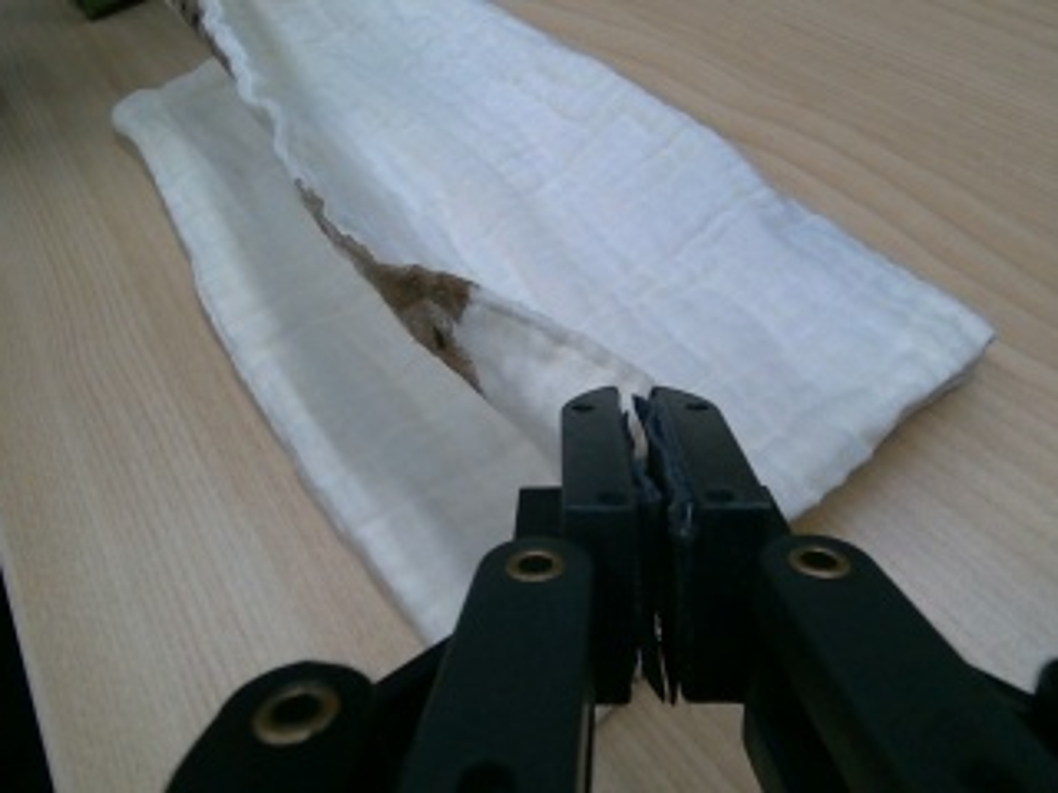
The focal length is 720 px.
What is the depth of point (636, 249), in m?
0.202
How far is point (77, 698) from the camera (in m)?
0.148
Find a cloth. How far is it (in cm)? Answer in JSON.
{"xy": [484, 239], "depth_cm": 20.9}
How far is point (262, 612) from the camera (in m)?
0.154
